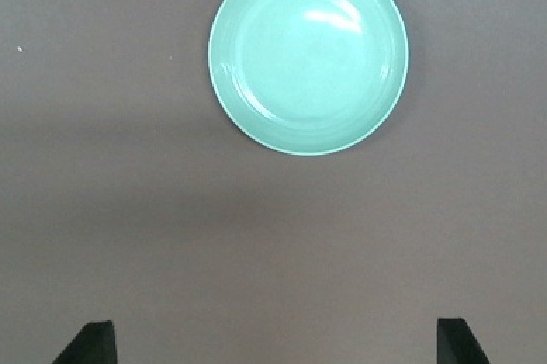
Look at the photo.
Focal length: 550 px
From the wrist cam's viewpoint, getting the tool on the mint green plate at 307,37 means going up.
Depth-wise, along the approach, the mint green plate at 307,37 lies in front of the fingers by 0.408 meters.
